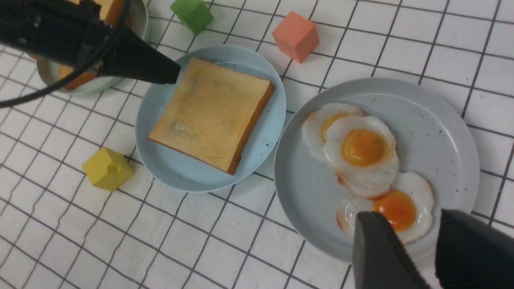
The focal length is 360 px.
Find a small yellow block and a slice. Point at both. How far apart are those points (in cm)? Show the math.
Small yellow block: pixel (107, 169), depth ≈ 41.5 cm
Slice: pixel (204, 127), depth ≈ 41.4 cm
Offset in the image plane ≈ 12.0 cm
Depth offset = 41.5 - 41.4 = 0.1 cm
Straight-line distance = √(offset in the image plane² + depth offset²) = √(12.0² + 0.1²) = 12.0 cm
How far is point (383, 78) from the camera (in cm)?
37.0
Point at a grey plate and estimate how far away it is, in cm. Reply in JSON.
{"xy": [438, 153], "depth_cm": 34.8}
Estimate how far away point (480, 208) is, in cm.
32.4
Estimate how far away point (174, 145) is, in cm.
41.8
